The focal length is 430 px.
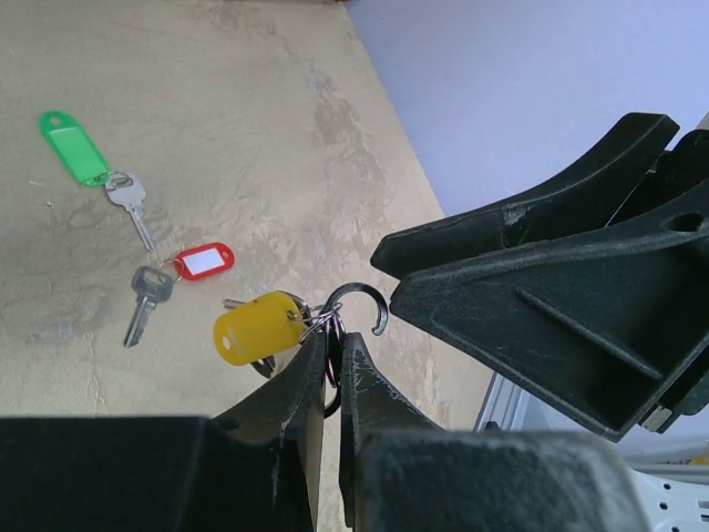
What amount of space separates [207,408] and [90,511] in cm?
27.8

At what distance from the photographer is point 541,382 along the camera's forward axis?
13.1cm

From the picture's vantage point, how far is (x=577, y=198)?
0.158 metres

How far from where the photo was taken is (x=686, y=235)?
0.112 meters

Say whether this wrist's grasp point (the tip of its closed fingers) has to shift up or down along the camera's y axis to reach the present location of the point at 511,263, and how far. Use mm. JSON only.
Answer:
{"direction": "up", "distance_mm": 27}

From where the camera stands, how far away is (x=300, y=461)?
71 mm

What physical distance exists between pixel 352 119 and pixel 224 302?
299 millimetres

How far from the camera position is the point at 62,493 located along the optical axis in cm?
2.9

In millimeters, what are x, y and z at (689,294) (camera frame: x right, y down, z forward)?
(95, 7, 123)

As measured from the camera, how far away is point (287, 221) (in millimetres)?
382

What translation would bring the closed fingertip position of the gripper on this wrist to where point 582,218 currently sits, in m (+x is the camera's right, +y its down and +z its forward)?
(0.092, -0.044, 0.013)

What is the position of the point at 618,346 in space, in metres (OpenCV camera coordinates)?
(0.076, 0.023, 0.126)

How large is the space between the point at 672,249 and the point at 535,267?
0.039 meters

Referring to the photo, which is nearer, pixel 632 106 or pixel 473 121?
pixel 632 106

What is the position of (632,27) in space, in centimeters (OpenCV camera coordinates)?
(29.3, -26.1, 45.9)

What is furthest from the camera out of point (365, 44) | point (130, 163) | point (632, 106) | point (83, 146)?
point (365, 44)

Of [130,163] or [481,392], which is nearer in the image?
[130,163]

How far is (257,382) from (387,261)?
0.658 ft

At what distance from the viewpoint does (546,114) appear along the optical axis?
1.752 feet

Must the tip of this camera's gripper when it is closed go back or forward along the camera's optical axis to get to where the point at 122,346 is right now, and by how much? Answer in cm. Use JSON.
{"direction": "forward", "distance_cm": 10.3}

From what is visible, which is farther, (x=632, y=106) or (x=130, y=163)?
(x=632, y=106)

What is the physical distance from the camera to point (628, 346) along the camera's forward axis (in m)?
0.129

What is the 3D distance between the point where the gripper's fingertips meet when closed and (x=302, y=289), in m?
0.232

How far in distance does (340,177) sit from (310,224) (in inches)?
3.16

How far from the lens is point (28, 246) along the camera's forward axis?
227 mm

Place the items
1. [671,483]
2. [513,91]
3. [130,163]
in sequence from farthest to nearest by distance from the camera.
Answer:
1. [513,91]
2. [671,483]
3. [130,163]

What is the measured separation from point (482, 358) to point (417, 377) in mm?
360
